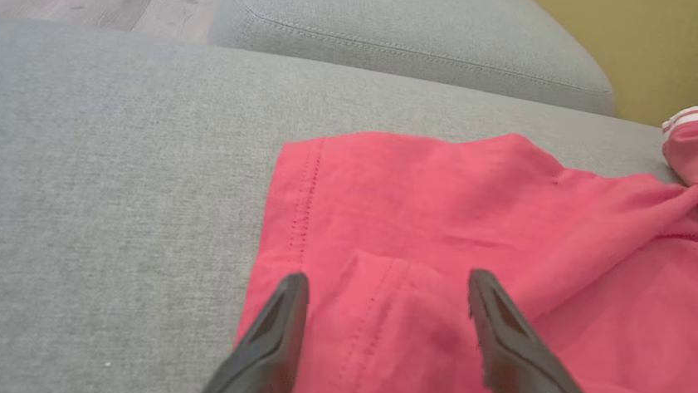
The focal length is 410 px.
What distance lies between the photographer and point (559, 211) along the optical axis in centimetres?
20.0

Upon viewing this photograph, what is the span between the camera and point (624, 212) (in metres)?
0.177

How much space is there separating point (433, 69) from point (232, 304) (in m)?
0.430

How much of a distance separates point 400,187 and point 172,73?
158 mm

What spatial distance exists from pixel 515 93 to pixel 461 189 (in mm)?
395

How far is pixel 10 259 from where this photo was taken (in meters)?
0.137

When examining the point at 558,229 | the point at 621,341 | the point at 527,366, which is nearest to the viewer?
the point at 527,366

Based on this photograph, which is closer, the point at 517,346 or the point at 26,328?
the point at 517,346

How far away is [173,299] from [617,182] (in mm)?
228

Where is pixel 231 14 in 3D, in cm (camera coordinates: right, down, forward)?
(-13.0, -20.3, 49.4)

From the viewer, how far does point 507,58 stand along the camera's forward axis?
520 millimetres

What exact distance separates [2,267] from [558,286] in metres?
0.191

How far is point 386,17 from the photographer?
1.631 ft

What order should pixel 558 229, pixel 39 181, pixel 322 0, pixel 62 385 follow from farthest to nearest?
pixel 322 0
pixel 558 229
pixel 39 181
pixel 62 385

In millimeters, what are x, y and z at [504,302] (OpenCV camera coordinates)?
(35, 24, 86)

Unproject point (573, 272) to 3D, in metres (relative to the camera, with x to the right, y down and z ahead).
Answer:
(0.087, 0.029, 0.148)

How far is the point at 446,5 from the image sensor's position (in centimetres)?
55.1

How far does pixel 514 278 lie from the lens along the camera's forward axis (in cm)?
15.8

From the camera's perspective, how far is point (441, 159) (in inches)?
7.84

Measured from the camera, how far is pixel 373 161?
0.184 meters

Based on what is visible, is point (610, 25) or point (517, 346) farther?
point (610, 25)

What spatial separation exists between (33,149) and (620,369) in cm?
25.0

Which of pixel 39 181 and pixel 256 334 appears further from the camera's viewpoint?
pixel 39 181
